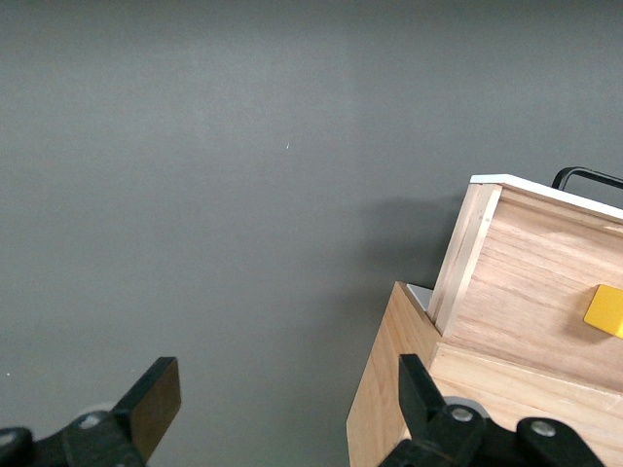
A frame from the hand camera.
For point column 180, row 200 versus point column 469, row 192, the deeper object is point column 180, row 200.
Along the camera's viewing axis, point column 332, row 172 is 0.54 m out.
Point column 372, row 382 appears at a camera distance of 0.54 m.
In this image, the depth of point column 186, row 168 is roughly 0.54 m.
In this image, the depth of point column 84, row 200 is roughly 0.55 m.
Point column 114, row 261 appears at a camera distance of 0.57 m.
